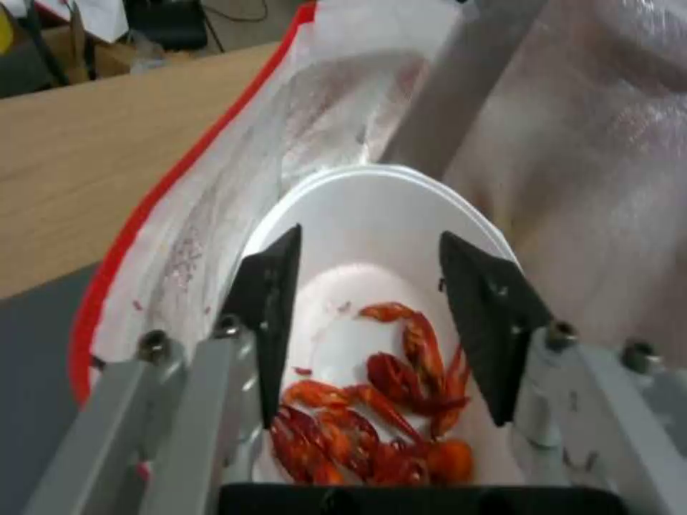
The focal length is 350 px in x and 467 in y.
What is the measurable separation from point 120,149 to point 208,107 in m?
0.13

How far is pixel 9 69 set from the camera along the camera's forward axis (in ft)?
2.20

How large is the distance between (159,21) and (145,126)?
158.9cm

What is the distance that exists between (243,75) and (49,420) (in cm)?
43.9

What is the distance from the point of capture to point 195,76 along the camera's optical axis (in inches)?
21.66

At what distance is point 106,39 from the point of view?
145.2 centimetres

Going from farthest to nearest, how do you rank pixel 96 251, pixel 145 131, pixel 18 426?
pixel 145 131, pixel 96 251, pixel 18 426

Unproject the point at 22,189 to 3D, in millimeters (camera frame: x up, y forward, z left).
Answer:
(63, 407, 383)

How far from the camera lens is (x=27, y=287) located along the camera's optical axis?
360 millimetres

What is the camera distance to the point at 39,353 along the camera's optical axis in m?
0.33

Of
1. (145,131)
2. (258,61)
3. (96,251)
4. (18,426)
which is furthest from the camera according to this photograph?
(258,61)

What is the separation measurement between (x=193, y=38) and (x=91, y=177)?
5.350ft

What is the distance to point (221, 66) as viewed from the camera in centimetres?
57.1

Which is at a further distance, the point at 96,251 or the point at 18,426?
the point at 96,251

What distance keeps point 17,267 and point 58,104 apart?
20.3cm

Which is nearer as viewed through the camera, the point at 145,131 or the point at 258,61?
the point at 145,131

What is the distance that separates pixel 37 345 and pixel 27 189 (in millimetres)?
164

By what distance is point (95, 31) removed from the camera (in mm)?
1430

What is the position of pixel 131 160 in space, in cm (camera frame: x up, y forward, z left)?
(9.9, 45.5, 28.1)

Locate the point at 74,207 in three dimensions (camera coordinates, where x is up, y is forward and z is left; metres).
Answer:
(0.048, 0.410, 0.323)

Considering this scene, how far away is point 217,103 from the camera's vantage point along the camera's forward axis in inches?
20.95

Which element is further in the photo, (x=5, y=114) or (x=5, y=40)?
(x=5, y=40)

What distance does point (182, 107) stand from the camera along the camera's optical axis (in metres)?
0.52
